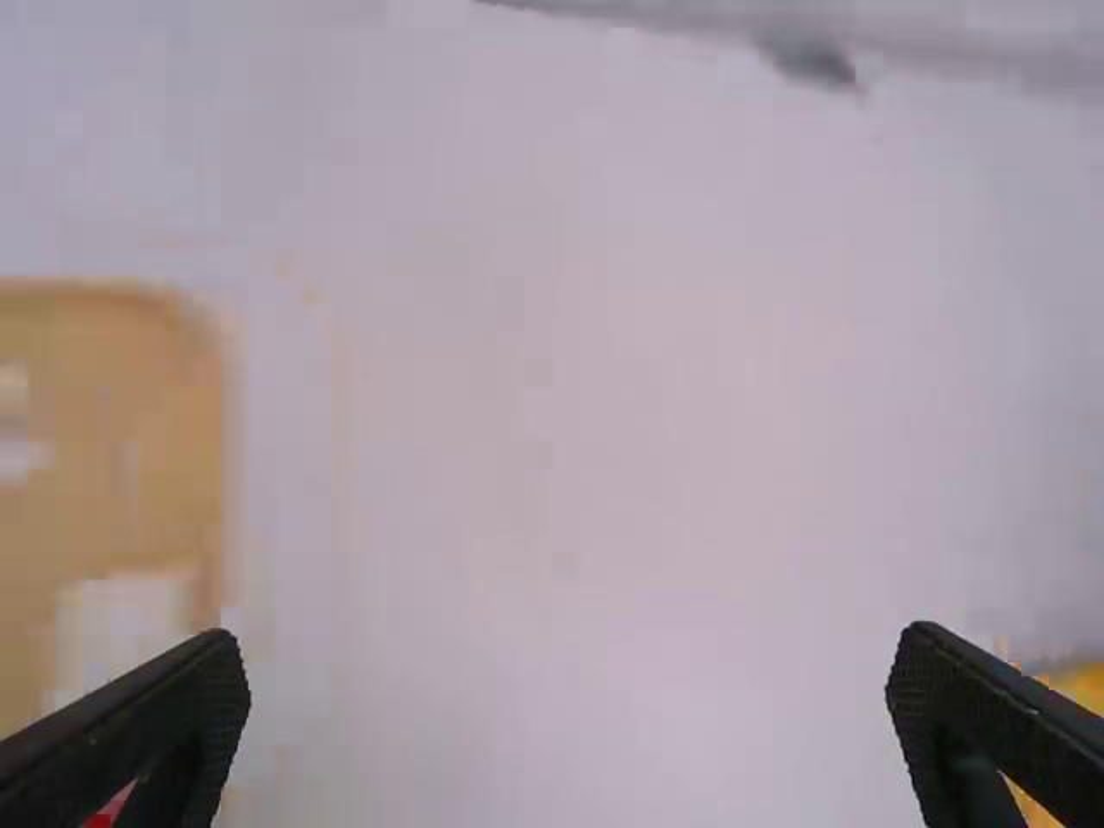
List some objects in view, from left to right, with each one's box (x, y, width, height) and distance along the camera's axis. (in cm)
1. yellow object: [0, 279, 224, 459]; 23.3 cm
2. white object: [0, 436, 53, 50]; 21.5 cm
3. white object: [0, 362, 29, 62]; 22.6 cm
4. white object: [47, 571, 143, 141]; 19.9 cm

